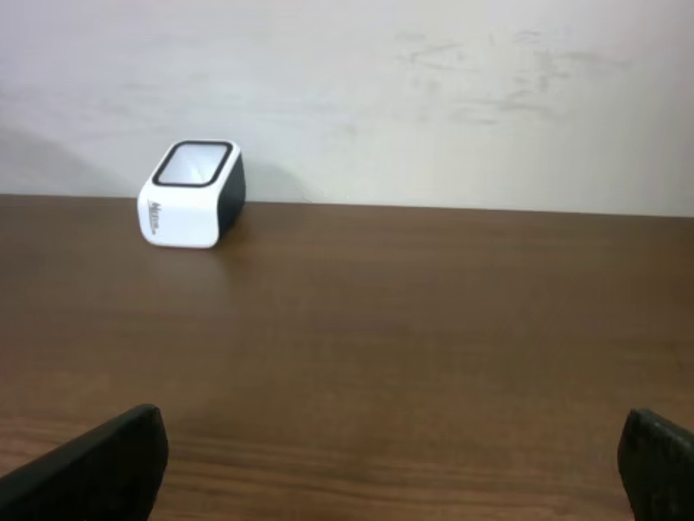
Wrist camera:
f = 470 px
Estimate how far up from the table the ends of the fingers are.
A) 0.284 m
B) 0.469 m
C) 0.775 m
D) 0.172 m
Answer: D)
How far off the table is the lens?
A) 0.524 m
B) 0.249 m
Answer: B)
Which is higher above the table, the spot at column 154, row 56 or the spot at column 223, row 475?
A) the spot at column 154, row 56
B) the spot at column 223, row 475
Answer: A)
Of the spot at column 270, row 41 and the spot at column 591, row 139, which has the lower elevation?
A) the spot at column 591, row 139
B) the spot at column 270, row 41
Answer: A)
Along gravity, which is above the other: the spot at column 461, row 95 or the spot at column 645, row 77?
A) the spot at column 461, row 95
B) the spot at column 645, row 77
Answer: B)
